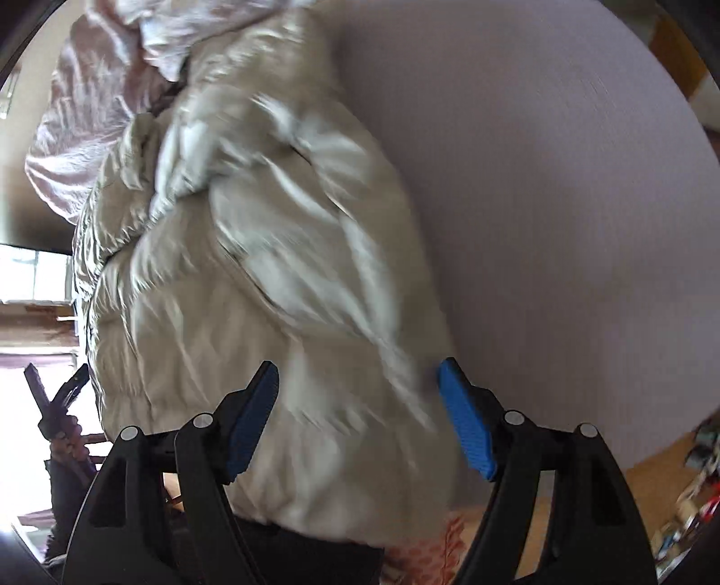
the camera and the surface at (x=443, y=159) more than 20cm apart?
no
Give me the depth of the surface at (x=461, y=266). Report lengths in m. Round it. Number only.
0.15
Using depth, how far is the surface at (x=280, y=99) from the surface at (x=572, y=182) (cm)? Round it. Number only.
19
